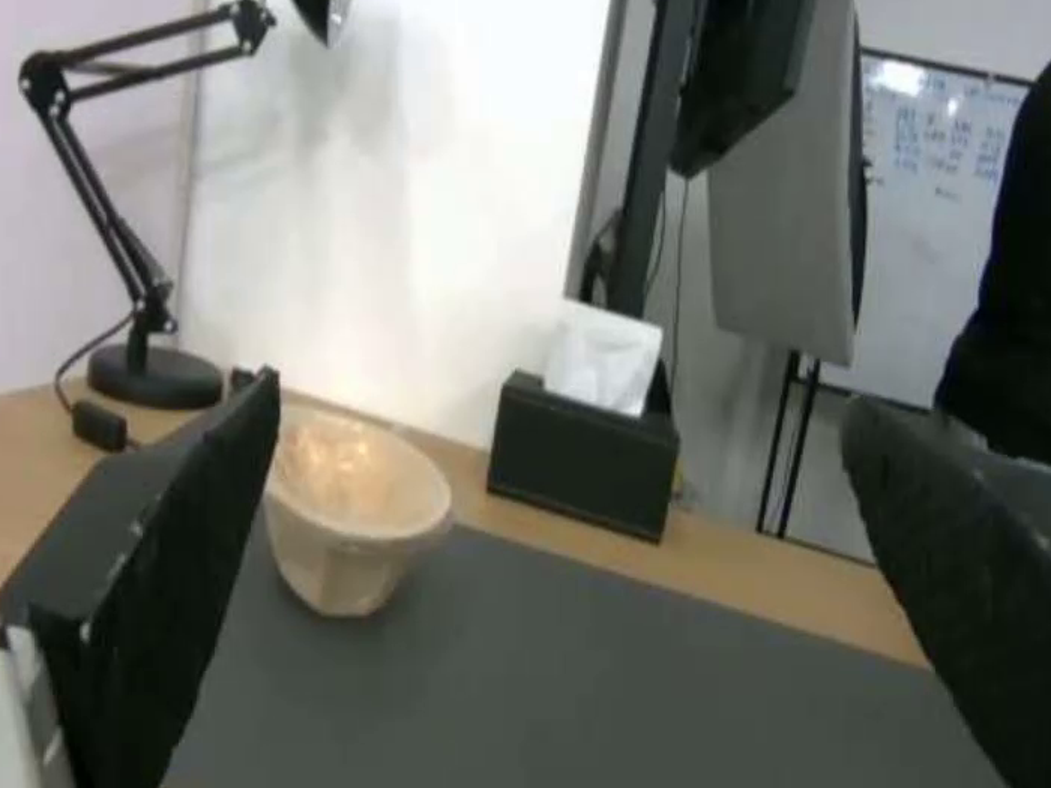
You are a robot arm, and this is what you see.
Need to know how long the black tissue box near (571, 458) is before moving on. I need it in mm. 190 millimeters
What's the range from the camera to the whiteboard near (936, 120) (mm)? 2445 millimeters
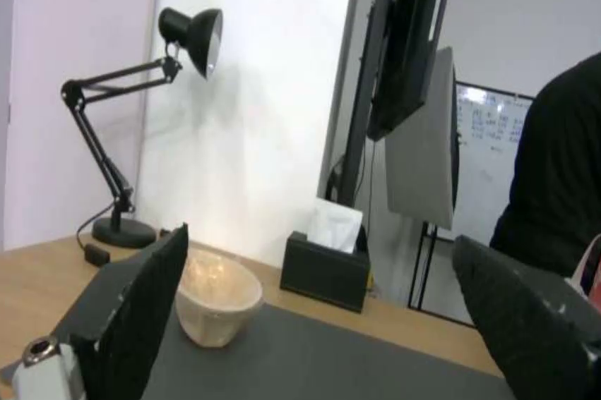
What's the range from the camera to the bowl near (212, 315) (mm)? 445 millimeters
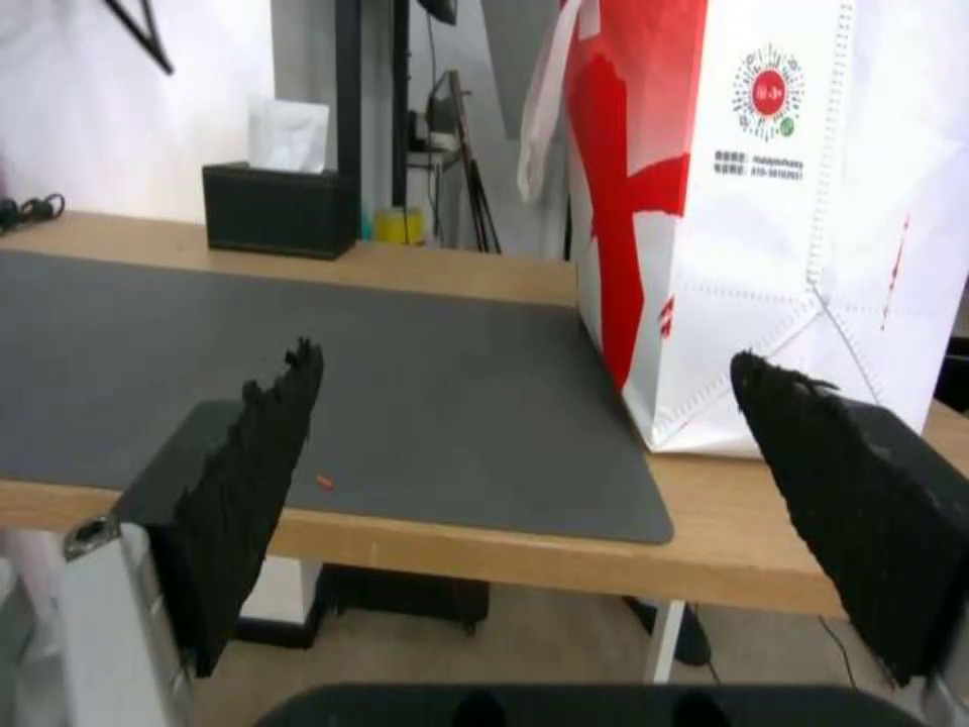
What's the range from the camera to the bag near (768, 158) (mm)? 313 millimeters
